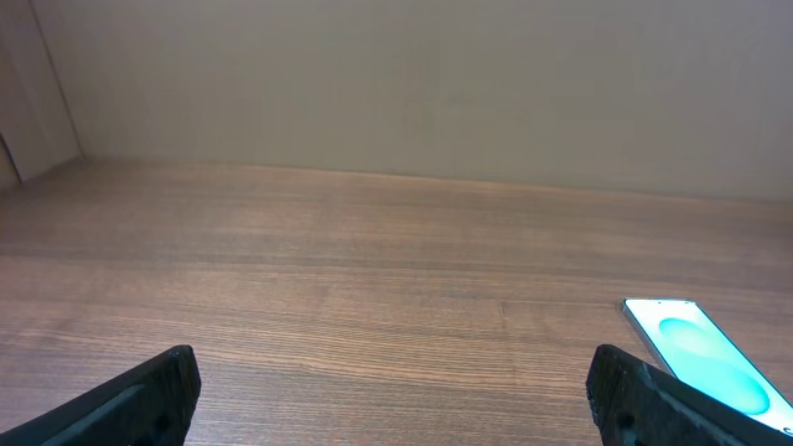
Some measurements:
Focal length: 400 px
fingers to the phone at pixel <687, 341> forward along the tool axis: 18.7 cm.
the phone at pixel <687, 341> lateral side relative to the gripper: Right.
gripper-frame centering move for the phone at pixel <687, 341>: Right: 24.4 cm, then down: 16.4 cm.
